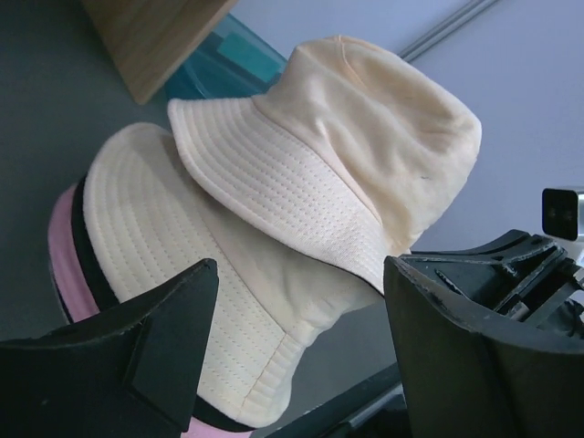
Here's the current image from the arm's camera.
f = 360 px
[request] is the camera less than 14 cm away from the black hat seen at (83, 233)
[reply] nope
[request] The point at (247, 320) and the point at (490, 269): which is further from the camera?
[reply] point at (490, 269)
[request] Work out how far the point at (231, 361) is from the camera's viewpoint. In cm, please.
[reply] 19.5
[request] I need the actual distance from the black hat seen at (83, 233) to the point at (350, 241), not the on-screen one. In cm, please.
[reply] 15.0
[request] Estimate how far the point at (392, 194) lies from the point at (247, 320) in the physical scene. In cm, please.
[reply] 11.6
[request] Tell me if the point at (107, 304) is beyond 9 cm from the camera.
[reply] yep
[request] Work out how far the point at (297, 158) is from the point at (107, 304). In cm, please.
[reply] 12.9
